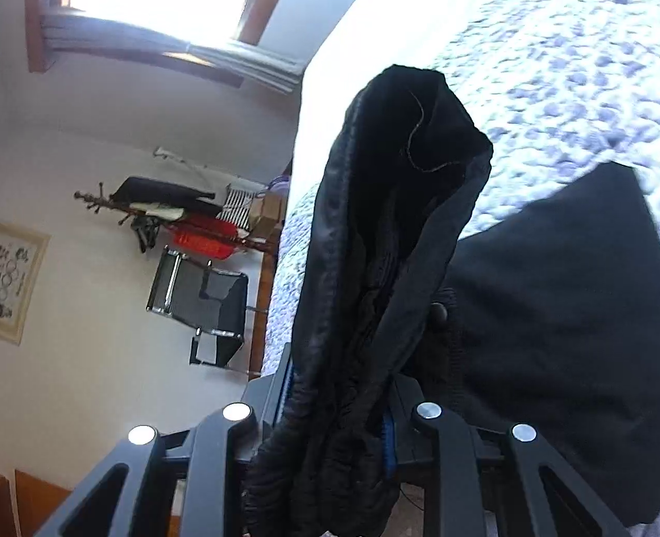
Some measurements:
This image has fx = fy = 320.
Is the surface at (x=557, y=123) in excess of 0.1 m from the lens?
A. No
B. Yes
B

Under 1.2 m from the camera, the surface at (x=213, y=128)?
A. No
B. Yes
A

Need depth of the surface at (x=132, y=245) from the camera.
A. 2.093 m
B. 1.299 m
A

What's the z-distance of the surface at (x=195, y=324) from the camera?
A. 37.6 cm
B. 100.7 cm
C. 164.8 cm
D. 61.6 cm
C

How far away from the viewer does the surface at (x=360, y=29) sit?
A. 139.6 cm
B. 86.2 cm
B

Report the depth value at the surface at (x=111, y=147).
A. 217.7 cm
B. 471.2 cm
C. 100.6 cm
A

